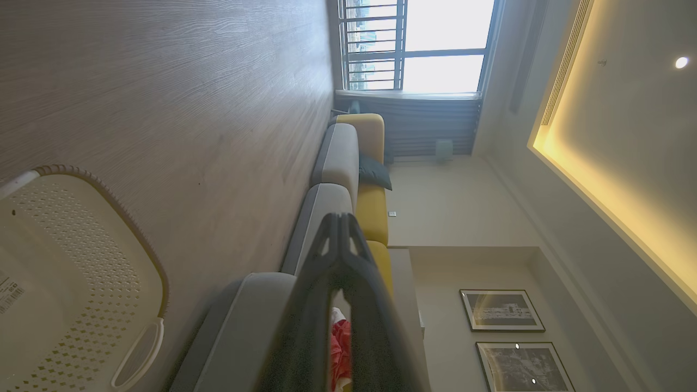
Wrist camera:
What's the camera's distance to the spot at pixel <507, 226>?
2.8 metres, roughly.
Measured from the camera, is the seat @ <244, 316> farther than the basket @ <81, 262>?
yes
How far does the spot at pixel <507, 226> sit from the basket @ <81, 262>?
It's about 3.3 metres.
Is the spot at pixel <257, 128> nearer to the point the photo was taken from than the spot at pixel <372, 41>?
yes
